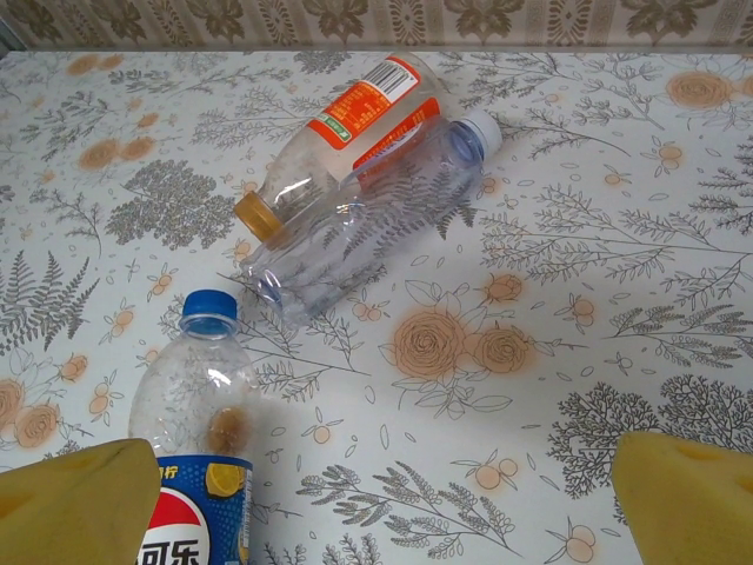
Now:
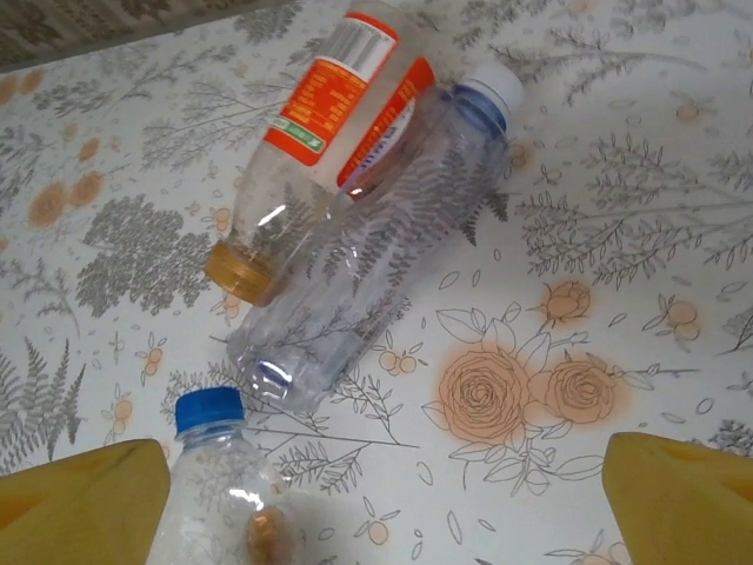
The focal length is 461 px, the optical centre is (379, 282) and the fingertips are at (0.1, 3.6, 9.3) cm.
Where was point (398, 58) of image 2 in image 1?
[417, 92]
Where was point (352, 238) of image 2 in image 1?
[352, 217]
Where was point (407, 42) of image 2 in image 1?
[426, 86]
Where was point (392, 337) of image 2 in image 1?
[366, 293]
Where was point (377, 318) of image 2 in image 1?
[358, 278]
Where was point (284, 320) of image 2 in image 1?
[283, 267]
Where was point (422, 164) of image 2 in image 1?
[418, 178]
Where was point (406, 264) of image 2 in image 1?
[389, 243]
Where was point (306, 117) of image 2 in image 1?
[342, 116]
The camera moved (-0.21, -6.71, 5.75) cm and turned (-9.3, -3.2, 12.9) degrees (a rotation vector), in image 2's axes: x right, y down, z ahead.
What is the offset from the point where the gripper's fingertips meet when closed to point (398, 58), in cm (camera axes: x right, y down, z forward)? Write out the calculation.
Same point in image 1: (417, 92)
Lens distortion: small
Without the rotation = (417, 92) rotated by (9.3, 3.2, -12.9) degrees = (391, -10)
Shift in y = -10 - 58 = -68 px
Pixels from centre = -10 - 282 = -292 px
Depth = (focal length * move down - pixels from centre * move ahead) / shift = (461 * (-6.71) - (-292) * 5.75) / (-68) = (-3093.31 - (-1679)) / (-68) = -1414.31 / (-68) = 20.8 cm
Right of the camera = (x - centre x) * depth / focal length = (398 - 379) * 20.8 / 461 = 0.9 cm
Down from the camera = (y - centre y) * depth / focal length = (58 - 282) * 20.8 / 461 = -10.1 cm
From the fingertips = (right, down, depth) - fingertips = (0.9, -10.1, 20.8) - (0.1, 3.6, 9.3) = (0.8, -13.7, 11.5) cm
Would the fingertips close on that exact spot? no
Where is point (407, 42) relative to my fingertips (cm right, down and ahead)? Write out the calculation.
Same point in image 1: (426, 86)
Lens distortion: small
Without the rotation = (426, 86) rotated by (9.3, 3.2, -12.9) degrees = (399, -20)
Shift in y = -20 - 42 = -62 px
Pixels from centre = -20 - 282 = -302 px
Depth = (focal length * move down - pixels from centre * move ahead) / shift = (461 * (-6.71) - (-302) * 5.75) / (-62) = (-3093.31 - (-1736.5)) / (-62) = -1356.81 / (-62) = 21.9 cm
Right of the camera = (x - centre x) * depth / focal length = (407 - 379) * 21.9 / 461 = 1.3 cm
Down from the camera = (y - centre y) * depth / focal length = (42 - 282) * 21.9 / 461 = -11.4 cm
From the fingertips = (right, down, depth) - fingertips = (1.3, -11.4, 21.9) - (0.1, 3.6, 9.3) = (1.2, -15.0, 12.6) cm
Would the fingertips close on that exact spot? no
